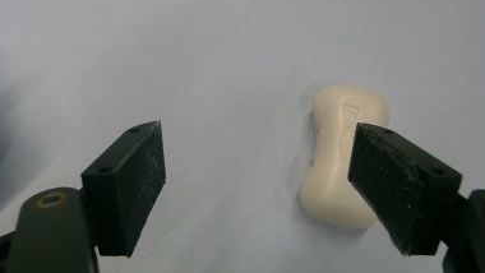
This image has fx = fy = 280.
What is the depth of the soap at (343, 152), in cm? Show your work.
True span ≈ 9.0 cm
Edge pixels: (335, 225), (351, 86)
Span in the image = sqrt((351 - 335)^2 + (225 - 86)^2) = 140 px
Distance = focal length * true span / span in the image = 280 * 9.0 / 140 = 18.0 cm
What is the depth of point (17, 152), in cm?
19.8
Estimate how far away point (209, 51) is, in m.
0.219
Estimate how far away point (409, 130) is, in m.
0.205
